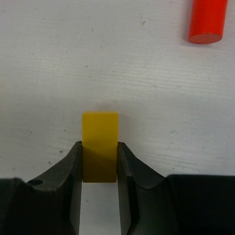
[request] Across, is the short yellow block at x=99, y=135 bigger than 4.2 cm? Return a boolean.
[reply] False
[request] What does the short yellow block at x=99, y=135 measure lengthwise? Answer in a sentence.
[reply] I make the short yellow block at x=99, y=135 about 5.0 cm.
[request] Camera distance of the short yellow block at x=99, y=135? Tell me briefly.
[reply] Maybe 13.1 cm.
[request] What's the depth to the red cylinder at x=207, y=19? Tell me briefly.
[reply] 13.4 cm from the camera.
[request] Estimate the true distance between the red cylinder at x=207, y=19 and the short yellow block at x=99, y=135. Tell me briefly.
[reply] roughly 11.1 cm
